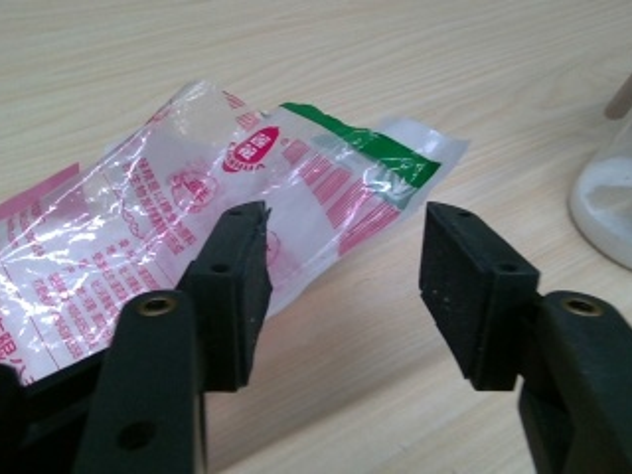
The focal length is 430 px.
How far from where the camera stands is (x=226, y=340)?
0.08 metres

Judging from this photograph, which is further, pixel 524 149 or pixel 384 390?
pixel 524 149

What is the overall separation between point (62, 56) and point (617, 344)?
37.4cm

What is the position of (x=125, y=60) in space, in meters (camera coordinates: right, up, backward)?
(-0.141, 0.130, -0.315)

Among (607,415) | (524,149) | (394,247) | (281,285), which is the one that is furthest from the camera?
(524,149)

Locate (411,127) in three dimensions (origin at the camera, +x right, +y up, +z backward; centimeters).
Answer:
(3.7, 4.2, -16.6)

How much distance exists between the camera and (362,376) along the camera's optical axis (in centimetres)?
18.5

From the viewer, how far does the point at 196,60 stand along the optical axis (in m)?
0.32

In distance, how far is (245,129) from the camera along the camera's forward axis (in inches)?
7.65

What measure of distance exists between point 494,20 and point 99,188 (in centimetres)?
36.9

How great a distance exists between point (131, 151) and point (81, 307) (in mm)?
66

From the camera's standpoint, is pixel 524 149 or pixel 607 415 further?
pixel 524 149

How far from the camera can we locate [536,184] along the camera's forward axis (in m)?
0.26

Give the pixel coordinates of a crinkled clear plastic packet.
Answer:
(196, 208)

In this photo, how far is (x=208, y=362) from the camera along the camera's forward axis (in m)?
0.08

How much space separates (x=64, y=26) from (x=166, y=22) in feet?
0.26

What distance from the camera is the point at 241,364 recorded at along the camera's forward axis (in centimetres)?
8.3

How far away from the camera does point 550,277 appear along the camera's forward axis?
22.0cm
